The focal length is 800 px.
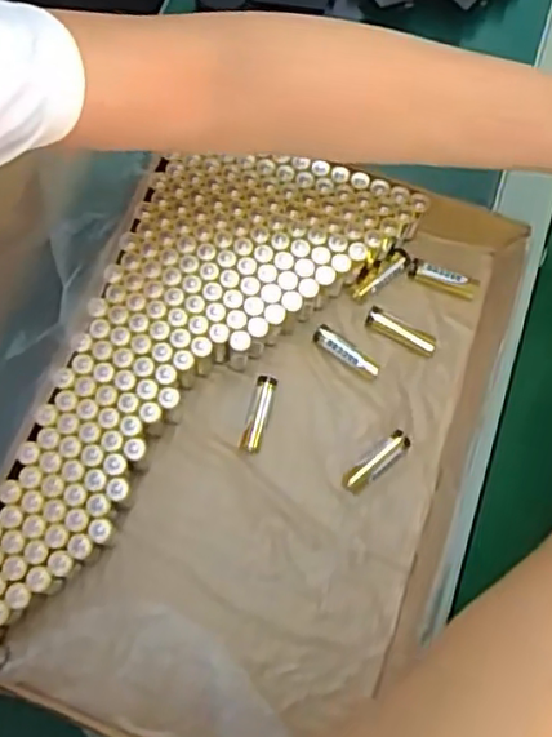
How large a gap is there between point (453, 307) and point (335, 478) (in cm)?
14.9

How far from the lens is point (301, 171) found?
53.6 centimetres

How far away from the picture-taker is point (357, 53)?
42.9 centimetres

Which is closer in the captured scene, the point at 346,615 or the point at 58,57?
the point at 58,57

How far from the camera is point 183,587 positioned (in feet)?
1.63

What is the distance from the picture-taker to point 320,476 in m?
0.52

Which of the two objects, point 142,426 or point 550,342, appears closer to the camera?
point 142,426

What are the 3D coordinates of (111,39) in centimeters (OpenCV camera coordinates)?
(-8.5, -16.9, 39.5)

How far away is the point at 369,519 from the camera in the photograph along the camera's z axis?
52.0cm

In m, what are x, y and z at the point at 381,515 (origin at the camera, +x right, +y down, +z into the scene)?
(0.066, 0.092, 0.521)

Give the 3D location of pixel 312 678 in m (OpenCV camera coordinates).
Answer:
(0.021, 0.181, 0.490)

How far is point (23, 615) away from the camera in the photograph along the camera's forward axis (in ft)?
1.60

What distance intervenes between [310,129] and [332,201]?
91 mm

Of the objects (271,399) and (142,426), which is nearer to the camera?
(142,426)

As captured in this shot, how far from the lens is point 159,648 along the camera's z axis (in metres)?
0.49

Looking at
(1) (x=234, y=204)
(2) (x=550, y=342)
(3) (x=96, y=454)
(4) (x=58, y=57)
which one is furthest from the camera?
(2) (x=550, y=342)

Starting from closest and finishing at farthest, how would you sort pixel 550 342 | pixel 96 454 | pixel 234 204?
pixel 96 454 → pixel 234 204 → pixel 550 342

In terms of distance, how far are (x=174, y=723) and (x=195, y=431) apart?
169 millimetres

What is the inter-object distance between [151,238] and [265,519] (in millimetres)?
194

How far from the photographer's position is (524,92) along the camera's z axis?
44.6cm

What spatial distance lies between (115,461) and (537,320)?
0.39 meters

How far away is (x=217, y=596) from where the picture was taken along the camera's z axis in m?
0.50

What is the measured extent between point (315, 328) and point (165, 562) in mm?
182
